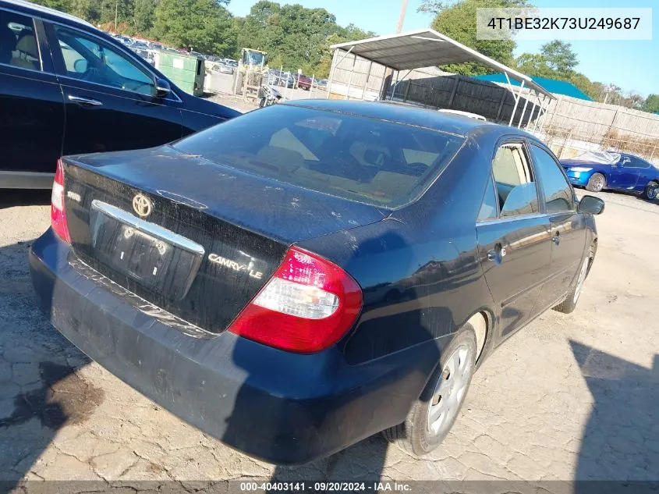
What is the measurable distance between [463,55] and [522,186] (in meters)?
18.6

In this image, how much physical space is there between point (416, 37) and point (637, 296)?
14411 mm

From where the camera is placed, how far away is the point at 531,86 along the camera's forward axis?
723 inches

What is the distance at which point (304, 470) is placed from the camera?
92.2 inches

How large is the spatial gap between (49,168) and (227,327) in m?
3.53

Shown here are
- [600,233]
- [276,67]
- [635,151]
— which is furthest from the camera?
[276,67]

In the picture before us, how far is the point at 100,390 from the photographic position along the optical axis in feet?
8.57

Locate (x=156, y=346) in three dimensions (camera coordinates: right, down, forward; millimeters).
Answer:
(-630, 363, 1906)

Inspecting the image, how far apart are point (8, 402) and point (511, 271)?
101 inches

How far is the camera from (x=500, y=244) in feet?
8.71

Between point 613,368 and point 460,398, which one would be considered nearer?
point 460,398

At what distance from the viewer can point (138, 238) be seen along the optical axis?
2.05 meters

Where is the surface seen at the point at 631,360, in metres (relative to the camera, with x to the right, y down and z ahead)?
(2.48, 0.93, 4.31)

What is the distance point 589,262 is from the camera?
17.1ft

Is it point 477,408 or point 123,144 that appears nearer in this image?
point 477,408

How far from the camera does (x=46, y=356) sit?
9.12 feet

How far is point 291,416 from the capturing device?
170 centimetres

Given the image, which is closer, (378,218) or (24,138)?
(378,218)

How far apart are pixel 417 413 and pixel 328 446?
64 cm

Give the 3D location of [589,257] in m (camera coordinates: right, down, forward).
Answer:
(2.54, 0.11, 5.11)

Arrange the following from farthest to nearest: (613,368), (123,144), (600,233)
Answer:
(600,233)
(123,144)
(613,368)

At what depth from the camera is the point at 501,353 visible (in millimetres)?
3988

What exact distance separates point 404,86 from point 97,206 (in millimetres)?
30178
